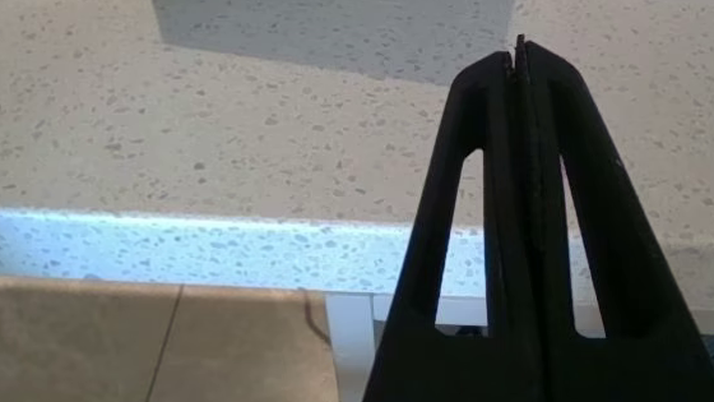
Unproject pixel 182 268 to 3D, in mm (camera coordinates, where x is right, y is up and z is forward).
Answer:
(-61, -23, 306)

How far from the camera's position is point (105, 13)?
365mm

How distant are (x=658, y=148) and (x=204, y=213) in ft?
0.541

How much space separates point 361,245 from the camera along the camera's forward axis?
0.287 metres

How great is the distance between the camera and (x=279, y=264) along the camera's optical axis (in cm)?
29.9

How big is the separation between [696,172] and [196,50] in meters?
0.205

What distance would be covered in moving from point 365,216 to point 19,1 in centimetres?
20.1

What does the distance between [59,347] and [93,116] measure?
3.250ft

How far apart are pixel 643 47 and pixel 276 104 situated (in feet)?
0.505

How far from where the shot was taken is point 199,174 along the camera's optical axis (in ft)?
0.984

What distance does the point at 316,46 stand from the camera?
1.119 ft

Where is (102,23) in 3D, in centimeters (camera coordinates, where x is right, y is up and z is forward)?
(-10.9, 7.7, 35.9)

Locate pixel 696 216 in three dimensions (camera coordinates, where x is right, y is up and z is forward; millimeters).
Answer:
(118, -6, 274)

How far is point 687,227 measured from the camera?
10.70 inches

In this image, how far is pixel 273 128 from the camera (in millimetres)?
313

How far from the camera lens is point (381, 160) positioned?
11.76 inches

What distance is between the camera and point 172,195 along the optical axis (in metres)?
0.295
